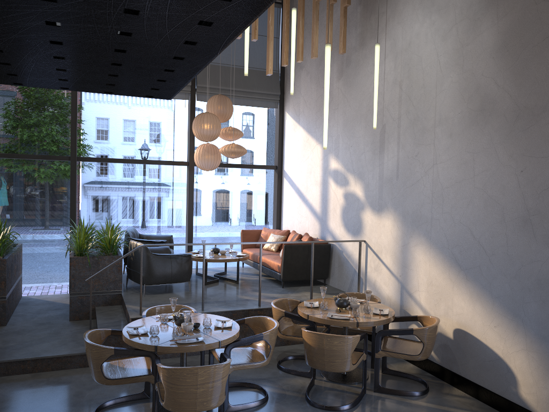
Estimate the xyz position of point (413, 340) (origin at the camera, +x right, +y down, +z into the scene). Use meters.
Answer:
(1.56, 1.51, 5.36)

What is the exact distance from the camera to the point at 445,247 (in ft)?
17.5

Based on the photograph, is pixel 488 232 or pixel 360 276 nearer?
pixel 488 232

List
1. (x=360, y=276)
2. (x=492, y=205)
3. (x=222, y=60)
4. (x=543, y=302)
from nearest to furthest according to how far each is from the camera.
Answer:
(x=543, y=302)
(x=492, y=205)
(x=360, y=276)
(x=222, y=60)

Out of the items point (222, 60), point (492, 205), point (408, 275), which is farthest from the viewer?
point (222, 60)

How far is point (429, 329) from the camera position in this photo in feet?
15.8

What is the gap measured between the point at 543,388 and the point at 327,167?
15.1ft

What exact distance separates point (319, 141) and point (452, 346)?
4.15 m

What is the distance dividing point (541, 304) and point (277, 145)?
6.30 m

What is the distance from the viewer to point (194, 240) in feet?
66.8

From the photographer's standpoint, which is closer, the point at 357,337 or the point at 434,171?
the point at 357,337

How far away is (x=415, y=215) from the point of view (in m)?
5.83

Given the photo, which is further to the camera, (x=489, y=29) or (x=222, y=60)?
(x=222, y=60)

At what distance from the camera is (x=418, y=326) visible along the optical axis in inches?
227

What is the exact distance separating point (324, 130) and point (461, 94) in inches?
65.9

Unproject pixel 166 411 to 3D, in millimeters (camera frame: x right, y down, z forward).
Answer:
(-1003, 1904, 4413)

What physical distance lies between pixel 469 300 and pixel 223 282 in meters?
4.05

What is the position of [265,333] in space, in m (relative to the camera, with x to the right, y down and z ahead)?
(-0.08, 1.22, 4.54)

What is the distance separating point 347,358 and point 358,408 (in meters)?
0.56

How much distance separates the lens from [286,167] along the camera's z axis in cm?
955

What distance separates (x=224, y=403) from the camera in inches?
174

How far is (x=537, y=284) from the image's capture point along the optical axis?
4260 millimetres

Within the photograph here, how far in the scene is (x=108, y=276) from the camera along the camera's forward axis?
268 inches
